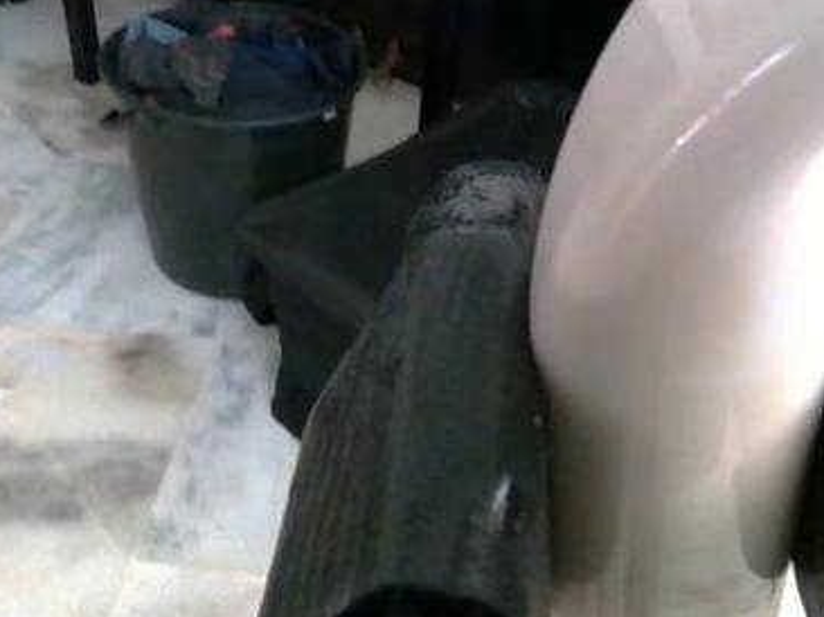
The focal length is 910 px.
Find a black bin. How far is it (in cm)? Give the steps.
Location: (206, 165)
Edge pixels: (136, 171), (349, 111)
Apparent size = √((349 − 136)² + (171 − 111)²) = 221 px
True size ≈ 23.4 cm
Distance = focal length × true size / apparent size = 910 × 23.4 / 221 = 96.4 cm
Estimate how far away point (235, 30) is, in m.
0.991
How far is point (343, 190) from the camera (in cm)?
86.4
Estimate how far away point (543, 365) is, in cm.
6.5
